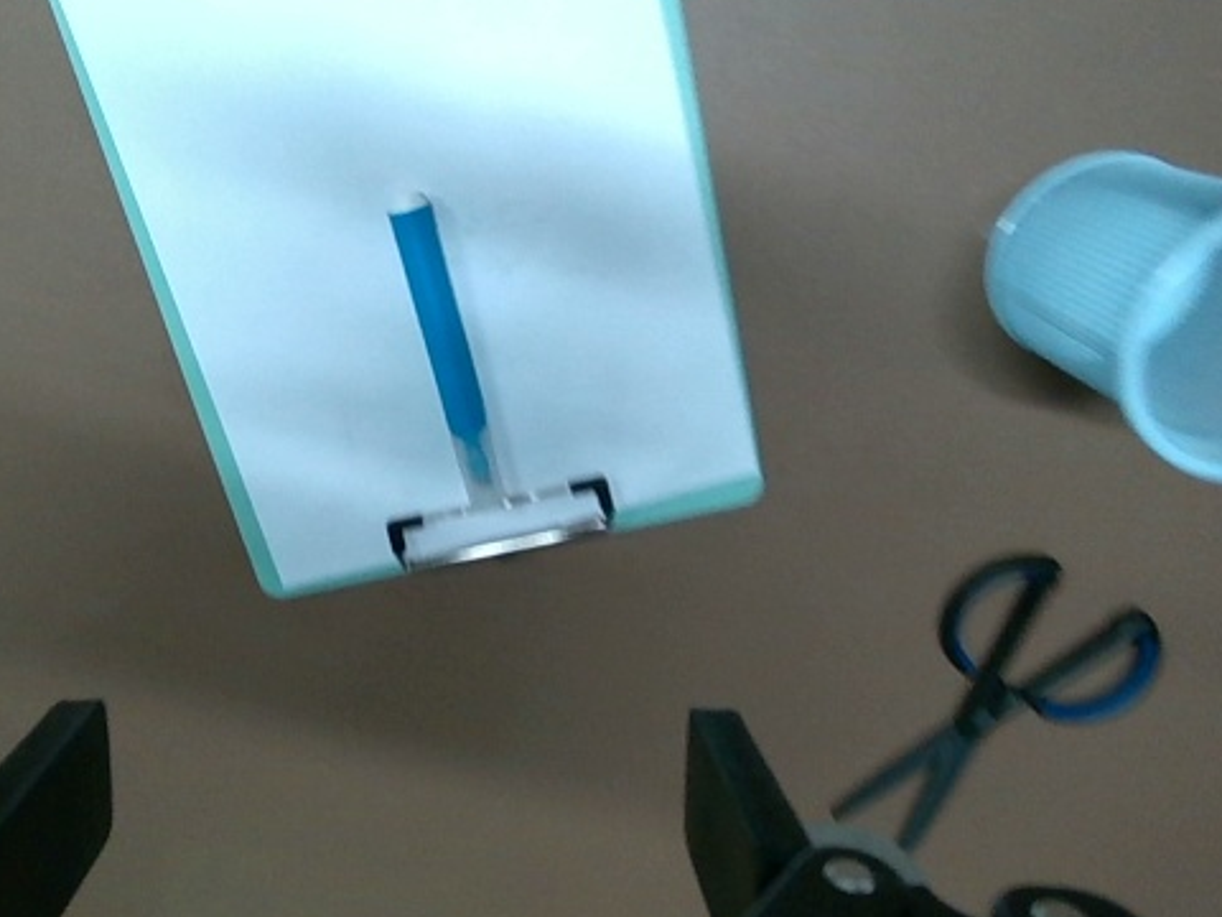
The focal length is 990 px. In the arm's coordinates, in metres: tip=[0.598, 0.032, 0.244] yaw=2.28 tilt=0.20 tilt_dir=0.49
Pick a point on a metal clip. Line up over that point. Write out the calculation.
Metal clip: at (505, 523)
Going straight down, the gripper lands at: (462, 346)
Offset right in the image ≈ 0.017 m
Offset up in the image ≈ -0.080 m
Image right, in the arm's axes = (cos(yaw), sin(yaw)) = (cos(2.28), sin(2.28)) = (-0.651, 0.759)
Image up, in the arm's axes = (-sin(yaw), cos(yaw)) = (-0.759, -0.651)
Move = offset right × image right + offset up × image up = 0.017 × (-0.651, 0.759) + (-0.080) × (-0.759, -0.651) = (0.050, 0.065) m
Goal = tip + move = (0.598, 0.032) + (0.050, 0.065) = (0.648, 0.097) m
Distance to move = √(0.050² + 0.065²) = 0.082 m
Lined up before the move (within 0.02 m)? 0.082 ≥ 0.02, so no
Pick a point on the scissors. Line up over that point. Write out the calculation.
Scissors: at (981, 709)
Going straight down, the gripper lands at: (462, 346)
Offset right in the image ≈ 0.229 m
Offset up in the image ≈ -0.172 m
Image right, in the arm's axes = (cos(yaw), sin(yaw)) = (cos(2.28), sin(2.28)) = (-0.651, 0.759)
Image up, in the arm's axes = (-sin(yaw), cos(yaw)) = (-0.759, -0.651)
Move = offset right × image right + offset up × image up = 0.229 × (-0.651, 0.759) + (-0.172) × (-0.759, -0.651) = (-0.019, 0.286) m
Goal = tip + move = (0.598, 0.032) + (-0.019, 0.286) = (0.579, 0.318) m
Distance to move = √((-0.019)² + 0.286²) = 0.287 m
Lined up before the move (within 0.02 m)? 0.287 ≥ 0.02, so no
